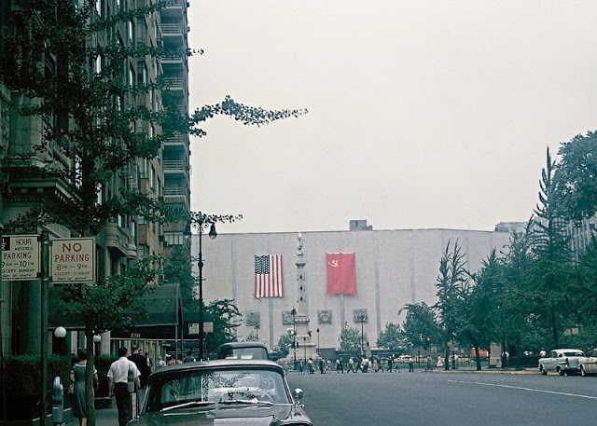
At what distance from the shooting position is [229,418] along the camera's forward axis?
27.7 ft

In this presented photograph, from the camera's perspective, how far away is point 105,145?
57.0 ft

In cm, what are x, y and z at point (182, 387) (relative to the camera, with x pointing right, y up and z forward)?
(-121, -181, 962)

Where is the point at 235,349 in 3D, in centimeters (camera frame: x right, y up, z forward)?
(-240, -520, 3541)

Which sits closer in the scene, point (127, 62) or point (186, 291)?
point (127, 62)

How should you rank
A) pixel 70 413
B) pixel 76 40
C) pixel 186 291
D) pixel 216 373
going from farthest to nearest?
pixel 186 291 > pixel 70 413 > pixel 76 40 > pixel 216 373

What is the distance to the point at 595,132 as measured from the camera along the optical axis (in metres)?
69.4

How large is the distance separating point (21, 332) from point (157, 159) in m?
37.8

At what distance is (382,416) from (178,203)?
56760 mm

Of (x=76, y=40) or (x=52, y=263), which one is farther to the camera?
(x=76, y=40)

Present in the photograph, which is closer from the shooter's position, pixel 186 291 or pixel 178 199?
pixel 186 291

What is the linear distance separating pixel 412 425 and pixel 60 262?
9367 millimetres

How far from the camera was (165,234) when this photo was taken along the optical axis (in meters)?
72.2

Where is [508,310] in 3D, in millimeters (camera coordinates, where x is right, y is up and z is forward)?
(14425, -6717, 63594)

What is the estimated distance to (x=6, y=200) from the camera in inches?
909

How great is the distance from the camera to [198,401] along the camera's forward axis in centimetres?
945

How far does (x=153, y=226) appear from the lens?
56844 mm

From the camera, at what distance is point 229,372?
31.4ft

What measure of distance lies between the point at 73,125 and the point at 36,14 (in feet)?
22.0

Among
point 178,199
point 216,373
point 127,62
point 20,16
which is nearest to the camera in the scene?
point 216,373

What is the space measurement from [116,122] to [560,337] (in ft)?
204

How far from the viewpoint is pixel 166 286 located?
31734 millimetres

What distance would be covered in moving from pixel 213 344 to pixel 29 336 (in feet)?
171
